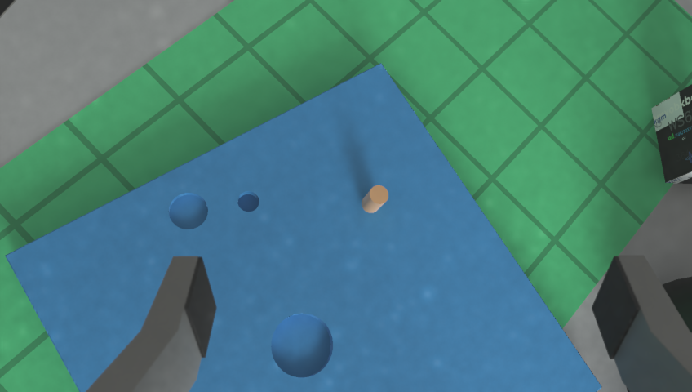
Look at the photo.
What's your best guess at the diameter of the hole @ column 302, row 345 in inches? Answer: 1 in
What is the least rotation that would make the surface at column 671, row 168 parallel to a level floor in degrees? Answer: 90°
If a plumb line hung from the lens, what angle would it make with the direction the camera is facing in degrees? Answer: 20°
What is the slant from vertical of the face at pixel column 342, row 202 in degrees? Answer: 90°
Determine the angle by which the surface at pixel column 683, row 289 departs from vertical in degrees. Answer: 0°
